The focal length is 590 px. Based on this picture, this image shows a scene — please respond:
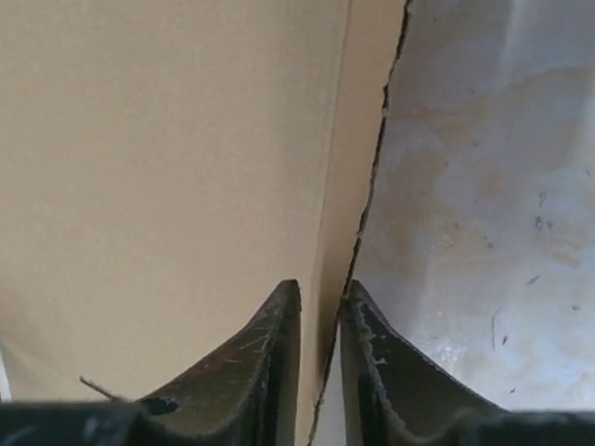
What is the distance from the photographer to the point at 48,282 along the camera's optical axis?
269 mm

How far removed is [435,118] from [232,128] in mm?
63

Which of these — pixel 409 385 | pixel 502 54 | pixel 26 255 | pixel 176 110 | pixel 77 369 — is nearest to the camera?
pixel 409 385

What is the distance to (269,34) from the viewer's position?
159mm

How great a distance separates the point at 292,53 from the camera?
0.521 feet

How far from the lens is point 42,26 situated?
19.9cm

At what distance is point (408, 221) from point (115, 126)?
10.6 cm

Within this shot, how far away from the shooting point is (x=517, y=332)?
0.168m

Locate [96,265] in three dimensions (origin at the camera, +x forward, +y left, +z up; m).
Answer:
(0.246, 0.082, -0.017)

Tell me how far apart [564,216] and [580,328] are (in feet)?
0.113

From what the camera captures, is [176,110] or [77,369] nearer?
[176,110]

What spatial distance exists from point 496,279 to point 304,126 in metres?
0.070

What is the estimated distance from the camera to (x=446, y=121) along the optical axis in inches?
5.93

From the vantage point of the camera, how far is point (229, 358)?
9.4cm

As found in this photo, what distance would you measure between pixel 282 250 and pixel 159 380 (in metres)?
0.110

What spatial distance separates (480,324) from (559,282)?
28 millimetres

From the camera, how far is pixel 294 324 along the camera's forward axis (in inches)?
5.06

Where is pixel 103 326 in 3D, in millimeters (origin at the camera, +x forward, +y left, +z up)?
(264, 85, -45)

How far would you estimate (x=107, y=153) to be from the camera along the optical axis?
0.213m

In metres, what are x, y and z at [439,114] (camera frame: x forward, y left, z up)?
(0.151, -0.037, 0.028)

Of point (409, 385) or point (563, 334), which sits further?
point (563, 334)

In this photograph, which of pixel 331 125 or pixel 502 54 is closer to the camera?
pixel 502 54

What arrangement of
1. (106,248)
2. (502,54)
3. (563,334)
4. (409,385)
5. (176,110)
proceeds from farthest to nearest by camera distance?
(106,248)
(176,110)
(563,334)
(502,54)
(409,385)
